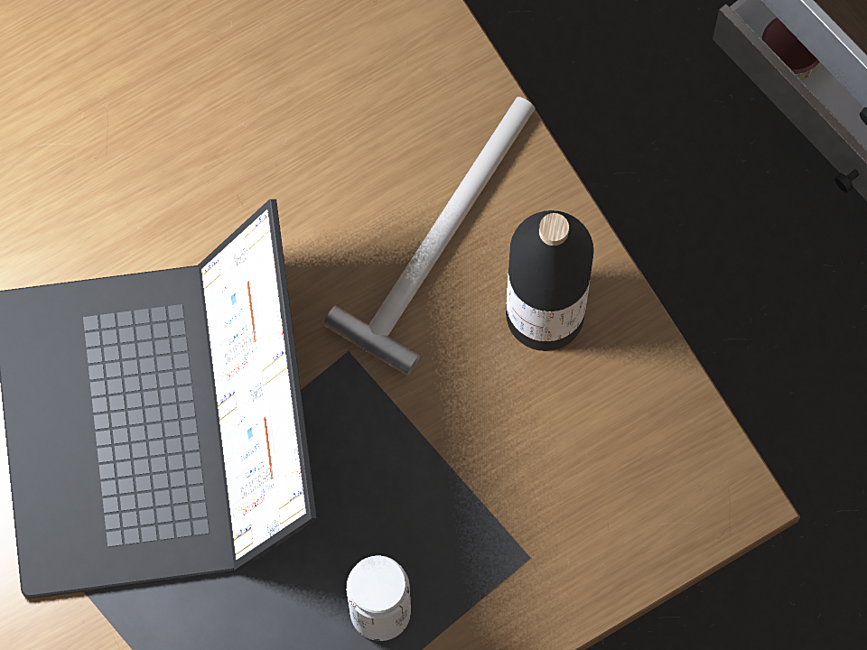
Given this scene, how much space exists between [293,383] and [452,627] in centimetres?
34.4

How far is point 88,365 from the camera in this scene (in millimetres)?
3544

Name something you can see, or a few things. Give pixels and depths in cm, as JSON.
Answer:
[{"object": "bottle", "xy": [548, 280], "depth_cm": 332.6}, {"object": "laptop", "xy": [155, 420], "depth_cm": 352.5}]

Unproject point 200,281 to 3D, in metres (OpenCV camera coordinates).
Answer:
(-0.261, -0.049, 3.570)

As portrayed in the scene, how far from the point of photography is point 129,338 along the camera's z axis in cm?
355.1

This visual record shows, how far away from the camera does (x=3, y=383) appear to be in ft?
11.608

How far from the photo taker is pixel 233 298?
11.421 ft

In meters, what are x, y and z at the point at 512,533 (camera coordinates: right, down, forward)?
(0.086, 0.228, 3.502)

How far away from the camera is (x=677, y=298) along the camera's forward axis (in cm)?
429.2

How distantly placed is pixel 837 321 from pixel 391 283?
3.003 feet

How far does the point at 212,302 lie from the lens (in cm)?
353.5

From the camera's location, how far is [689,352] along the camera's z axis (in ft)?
11.674

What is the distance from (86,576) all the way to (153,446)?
0.161m

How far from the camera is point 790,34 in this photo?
166.06 inches

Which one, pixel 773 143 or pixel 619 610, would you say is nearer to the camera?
pixel 619 610

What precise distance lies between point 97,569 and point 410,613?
345 mm

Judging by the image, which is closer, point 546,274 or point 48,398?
point 546,274
